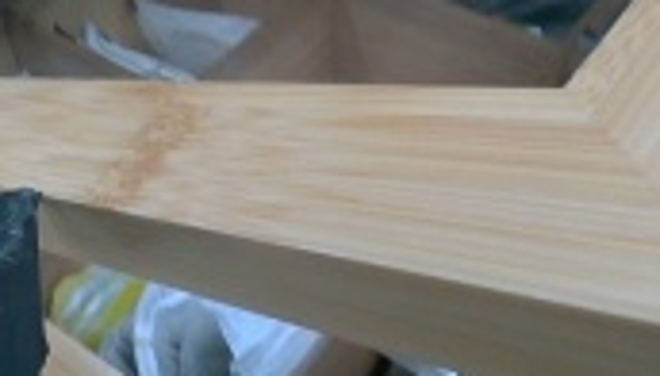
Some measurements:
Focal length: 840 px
The distance from the camera to point (324,44) is 26 cm.
Relative to the camera, point (585,289) sits at a depth of 7 cm.
The depth of point (477,186) is 9 cm.
